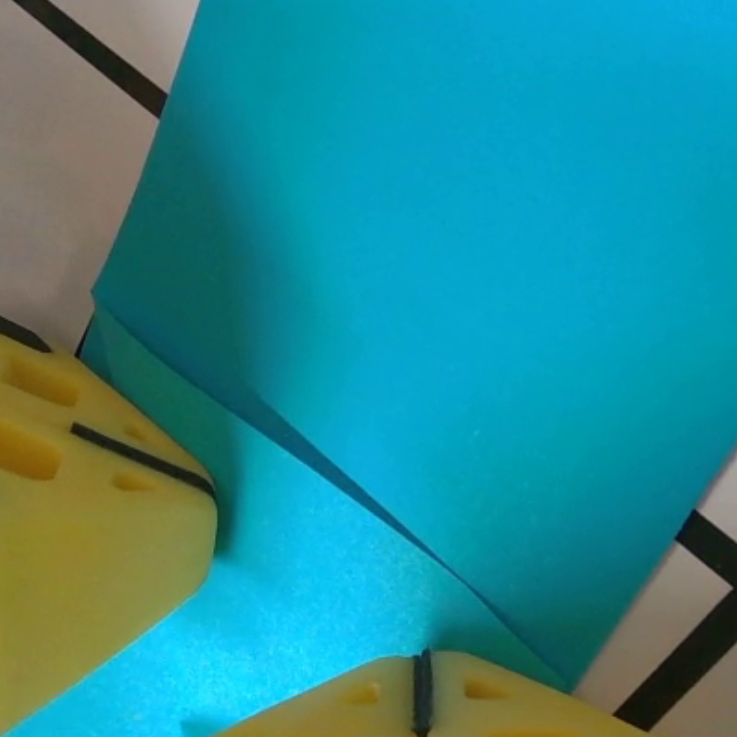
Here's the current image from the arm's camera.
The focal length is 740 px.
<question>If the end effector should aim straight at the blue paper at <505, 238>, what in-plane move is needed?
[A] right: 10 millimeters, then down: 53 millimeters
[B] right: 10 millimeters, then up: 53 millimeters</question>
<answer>[B] right: 10 millimeters, then up: 53 millimeters</answer>
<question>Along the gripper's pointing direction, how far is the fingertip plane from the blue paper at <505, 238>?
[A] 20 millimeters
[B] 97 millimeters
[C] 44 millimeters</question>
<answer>[A] 20 millimeters</answer>
